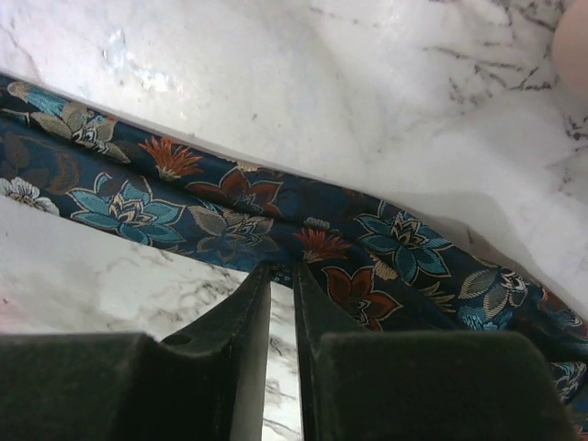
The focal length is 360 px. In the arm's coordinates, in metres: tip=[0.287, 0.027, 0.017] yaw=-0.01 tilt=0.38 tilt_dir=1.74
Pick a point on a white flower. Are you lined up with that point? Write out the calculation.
White flower: at (19, 190)
Going straight down, the gripper lands at: (281, 270)
Offset right in the image: about -0.103 m
Offset up in the image: about 0.033 m
Image right, in the arm's axes = (cos(yaw), sin(yaw)) = (cos(-0.01), sin(-0.01)) = (1.000, -0.010)
Image up, in the arm's axes = (-sin(yaw), cos(yaw)) = (0.010, 1.000)
Move = offset right * image right + offset up * image up = -0.103 * (1.000, -0.010) + 0.033 * (0.010, 1.000) = (-0.103, 0.034) m
Target = tip + move = (0.287, 0.027) + (-0.103, 0.034) = (0.184, 0.061) m
Length of the move = sqrt((-0.103)^2 + 0.034^2) = 0.108 m
Lined up (within 0.02 m)? 0.108 >= 0.02, so no
